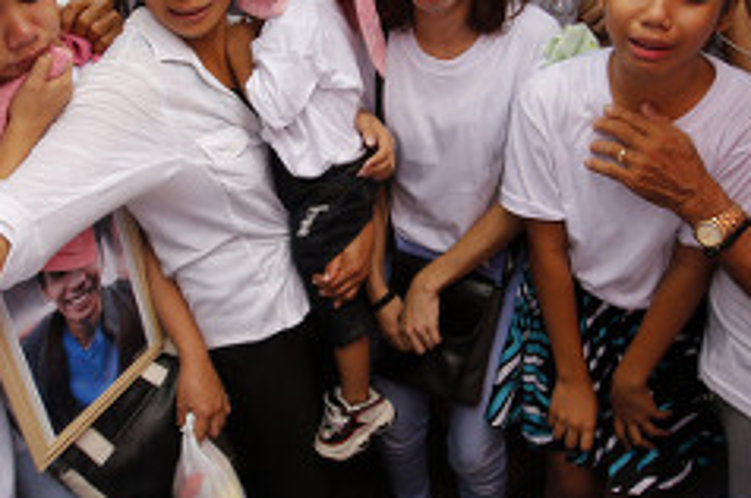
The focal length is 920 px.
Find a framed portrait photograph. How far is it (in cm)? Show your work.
Location: (74, 335)
Edge pixels: (29, 452), (127, 215)
Span in the image = √((127 - 29)² + (452 - 215)²) = 256 px
Physical span ≈ 28.5 cm
Depth = focal length × physical span / span in the image = 920 × 28.5 / 256 = 102.4 cm
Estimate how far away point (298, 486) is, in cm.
130.1
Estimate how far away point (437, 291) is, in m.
1.286
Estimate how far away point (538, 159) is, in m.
1.174
